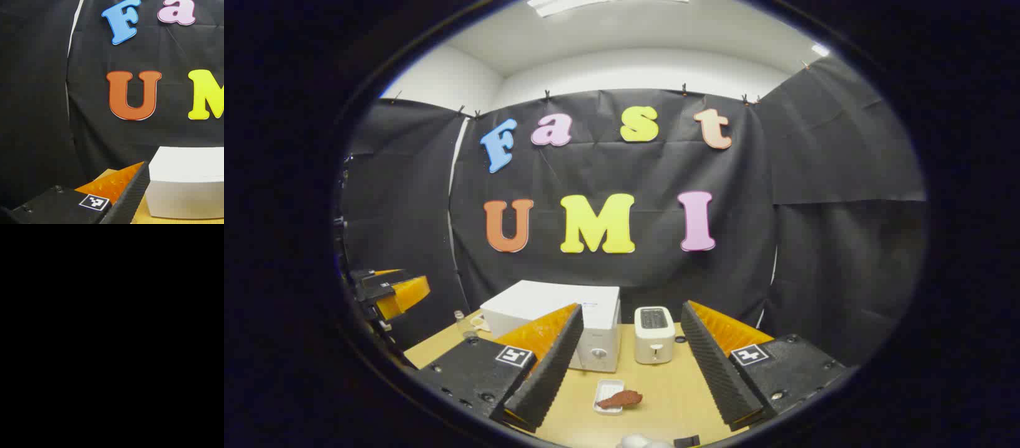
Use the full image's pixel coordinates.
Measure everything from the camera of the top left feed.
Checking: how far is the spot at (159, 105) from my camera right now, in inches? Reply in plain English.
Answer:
Approximately 33.2 inches.
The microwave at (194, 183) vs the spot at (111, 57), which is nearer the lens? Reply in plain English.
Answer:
The microwave at (194, 183) is closest.
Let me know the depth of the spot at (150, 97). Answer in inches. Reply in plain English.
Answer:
Somewhere near 33.8 inches.
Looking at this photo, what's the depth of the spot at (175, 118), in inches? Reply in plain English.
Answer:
It's about 32.1 inches away.
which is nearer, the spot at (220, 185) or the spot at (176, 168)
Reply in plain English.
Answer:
The nearer one is the spot at (220, 185).
